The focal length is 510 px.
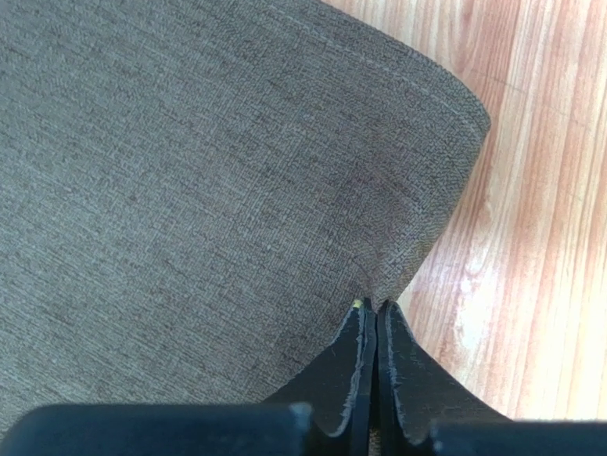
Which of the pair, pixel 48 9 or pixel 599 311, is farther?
pixel 48 9

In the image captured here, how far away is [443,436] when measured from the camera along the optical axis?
0.032m

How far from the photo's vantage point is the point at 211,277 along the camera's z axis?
15.8cm

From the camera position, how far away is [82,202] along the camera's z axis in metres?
0.166

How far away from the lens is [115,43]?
17.0 cm

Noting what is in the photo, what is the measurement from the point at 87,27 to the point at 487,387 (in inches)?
6.55

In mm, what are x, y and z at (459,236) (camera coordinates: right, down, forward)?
(48, 2, 151)

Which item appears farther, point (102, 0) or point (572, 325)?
point (102, 0)

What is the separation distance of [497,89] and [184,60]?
0.098m

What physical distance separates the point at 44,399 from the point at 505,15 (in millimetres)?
185

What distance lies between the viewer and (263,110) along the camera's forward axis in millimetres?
160

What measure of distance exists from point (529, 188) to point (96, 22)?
0.145 metres

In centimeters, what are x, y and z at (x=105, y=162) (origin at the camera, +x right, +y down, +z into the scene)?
(-5.9, -2.0, 16.6)

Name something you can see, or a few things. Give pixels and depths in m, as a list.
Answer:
- napkin [131, 176]: 0.165 m

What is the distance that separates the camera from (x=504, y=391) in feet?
0.473

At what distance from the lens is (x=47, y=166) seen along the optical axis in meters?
0.169

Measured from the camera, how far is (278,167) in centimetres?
15.8
